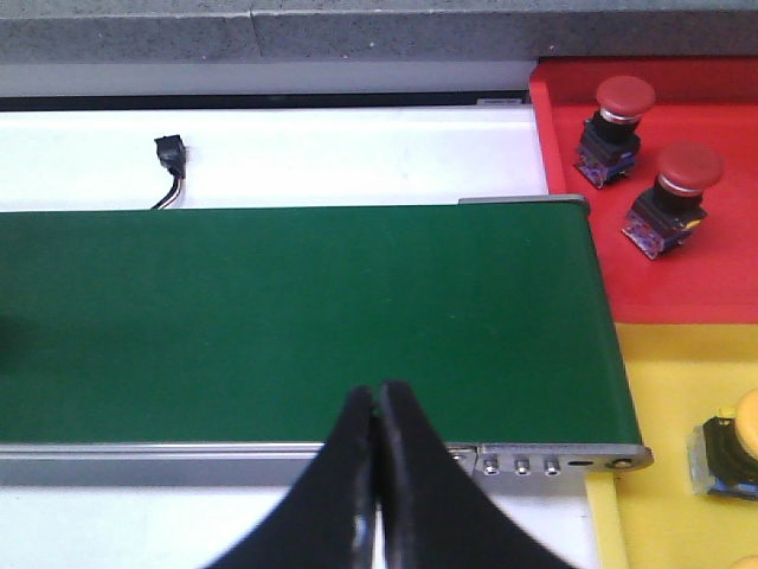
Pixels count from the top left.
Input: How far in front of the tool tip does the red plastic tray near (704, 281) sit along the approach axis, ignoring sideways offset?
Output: Looks like 27.0 centimetres.
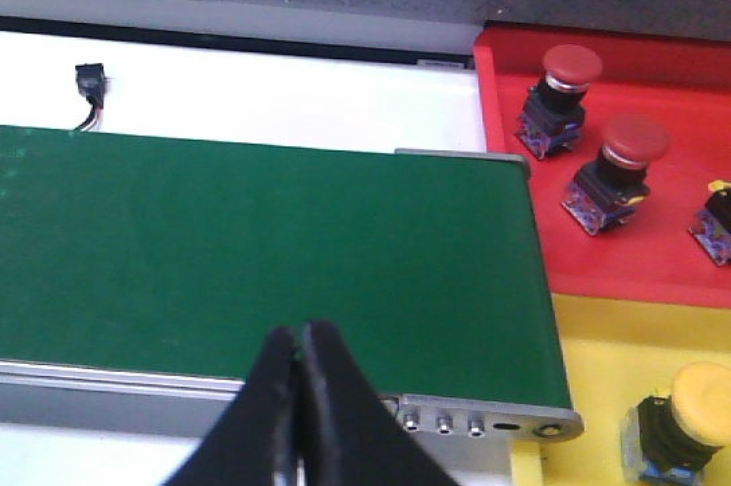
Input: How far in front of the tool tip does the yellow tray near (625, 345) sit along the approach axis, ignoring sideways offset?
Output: Looks like 23.2 centimetres.
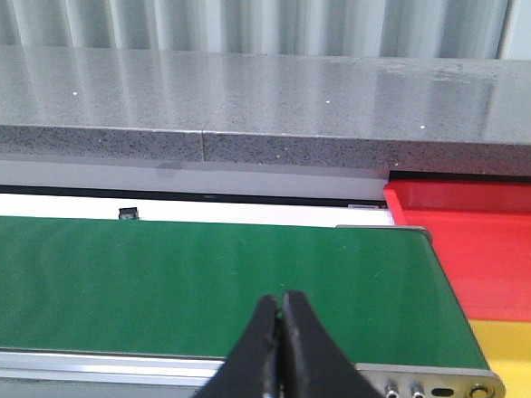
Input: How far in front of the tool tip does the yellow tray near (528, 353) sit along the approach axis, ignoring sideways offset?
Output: Looks like 17.7 centimetres.
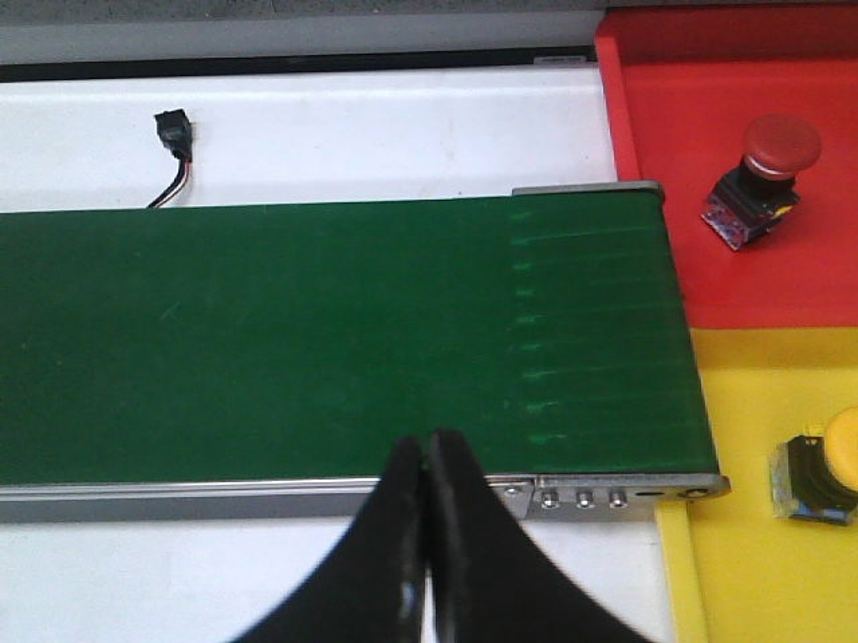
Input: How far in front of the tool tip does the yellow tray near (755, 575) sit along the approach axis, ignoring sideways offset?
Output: Looks like 15.4 centimetres.
